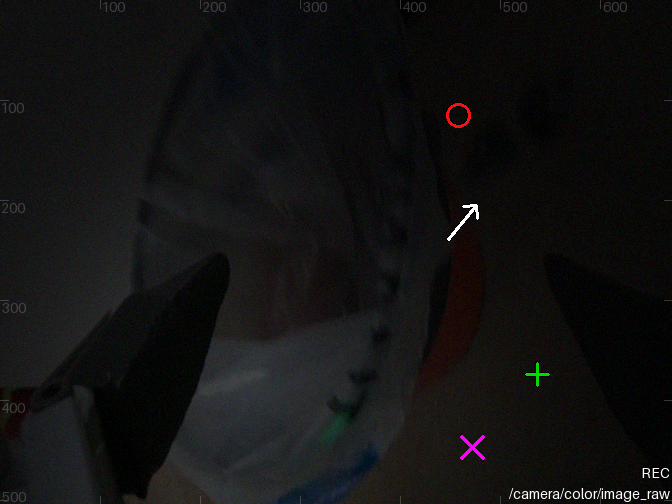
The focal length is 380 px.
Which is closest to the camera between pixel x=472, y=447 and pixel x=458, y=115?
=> Pixel x=472, y=447.
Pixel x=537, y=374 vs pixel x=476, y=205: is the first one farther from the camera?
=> No.
